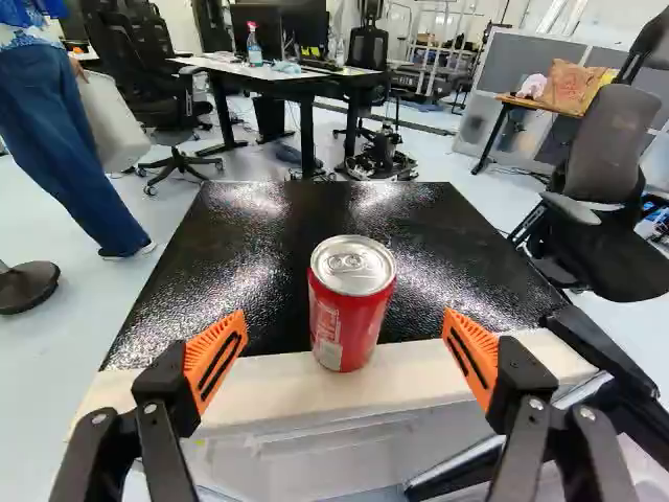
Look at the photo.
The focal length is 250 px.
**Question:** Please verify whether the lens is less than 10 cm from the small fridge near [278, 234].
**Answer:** no

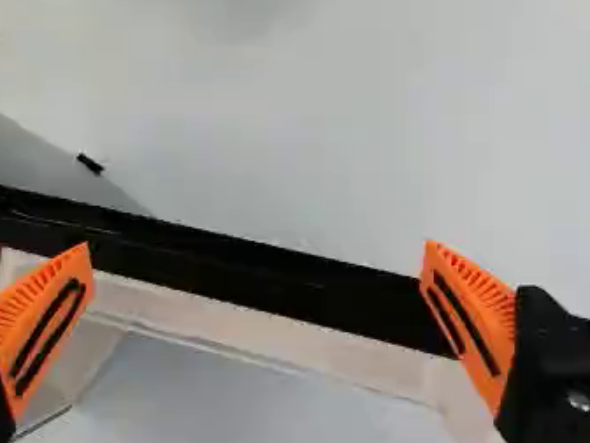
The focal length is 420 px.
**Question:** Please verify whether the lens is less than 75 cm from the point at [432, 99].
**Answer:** no

